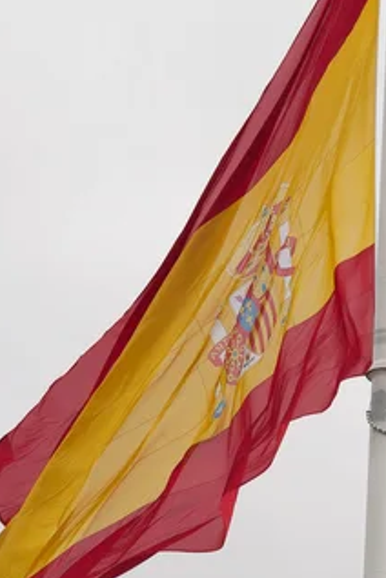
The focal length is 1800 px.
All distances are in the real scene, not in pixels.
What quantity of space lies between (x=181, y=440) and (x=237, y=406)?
99 centimetres

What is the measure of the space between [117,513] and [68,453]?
5.98 feet

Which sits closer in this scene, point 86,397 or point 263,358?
point 263,358

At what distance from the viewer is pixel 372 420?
15158 millimetres

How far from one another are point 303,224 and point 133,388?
2.87 meters

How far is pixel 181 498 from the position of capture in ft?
53.4

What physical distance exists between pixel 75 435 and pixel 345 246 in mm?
4466

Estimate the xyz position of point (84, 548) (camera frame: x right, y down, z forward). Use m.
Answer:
(-1.04, 2.50, 17.32)

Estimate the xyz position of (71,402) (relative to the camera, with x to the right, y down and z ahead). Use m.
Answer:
(-1.36, 1.28, 20.15)

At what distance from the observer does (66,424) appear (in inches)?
794

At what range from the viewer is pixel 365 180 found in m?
16.0

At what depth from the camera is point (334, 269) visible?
15.8 m

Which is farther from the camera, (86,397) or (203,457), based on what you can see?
(86,397)

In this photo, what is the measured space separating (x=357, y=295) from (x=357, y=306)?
118 mm

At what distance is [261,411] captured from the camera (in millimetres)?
15677

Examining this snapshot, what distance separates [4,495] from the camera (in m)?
20.9

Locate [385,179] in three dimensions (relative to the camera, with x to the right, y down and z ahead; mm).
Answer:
(1737, -996, 16212)

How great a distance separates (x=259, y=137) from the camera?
17.8 meters

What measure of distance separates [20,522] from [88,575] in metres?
1.96

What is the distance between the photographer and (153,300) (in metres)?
18.2
